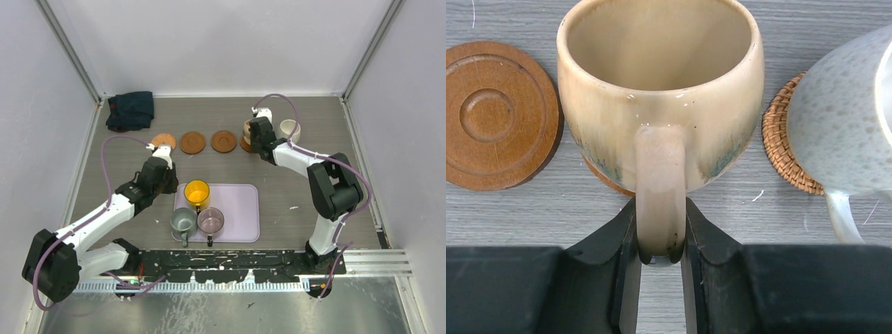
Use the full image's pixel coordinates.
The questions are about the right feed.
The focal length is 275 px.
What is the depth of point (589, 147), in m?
0.117
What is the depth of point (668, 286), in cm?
21.1
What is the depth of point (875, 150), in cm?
12.3
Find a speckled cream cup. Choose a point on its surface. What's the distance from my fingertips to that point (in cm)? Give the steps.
Where the fingertips would meet: pixel (661, 203), depth ≈ 14.9 cm
Speckled cream cup: pixel (843, 118), depth ≈ 13.2 cm
Forward = object depth − fingertip depth = 13.2 − 14.9 = -1.7 cm
Right of the fingertips ≈ 8.9 cm
Down from the fingertips ≈ -4.3 cm
Straight-line distance = √(forward² + right² + down²) = √((-1.7)² + 8.9² + (-4.3)²) = 10.0 cm
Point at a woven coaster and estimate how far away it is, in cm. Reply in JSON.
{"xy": [780, 150], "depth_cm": 20.7}
